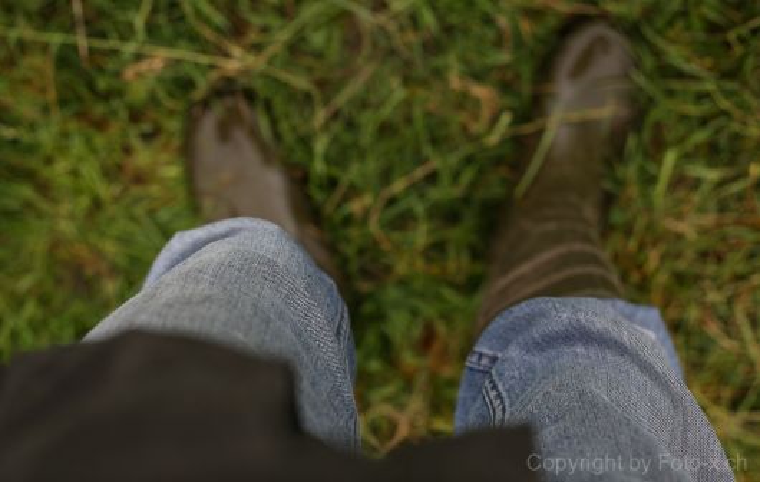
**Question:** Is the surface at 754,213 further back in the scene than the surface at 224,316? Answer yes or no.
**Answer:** yes

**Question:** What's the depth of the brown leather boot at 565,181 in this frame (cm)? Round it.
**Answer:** 93 centimeters

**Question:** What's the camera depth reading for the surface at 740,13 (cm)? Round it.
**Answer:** 90 centimeters

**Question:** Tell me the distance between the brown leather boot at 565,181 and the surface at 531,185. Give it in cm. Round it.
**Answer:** 3 centimeters

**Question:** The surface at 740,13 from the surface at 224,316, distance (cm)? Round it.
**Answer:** 56 centimeters

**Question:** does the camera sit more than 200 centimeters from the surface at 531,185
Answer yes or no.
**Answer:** no

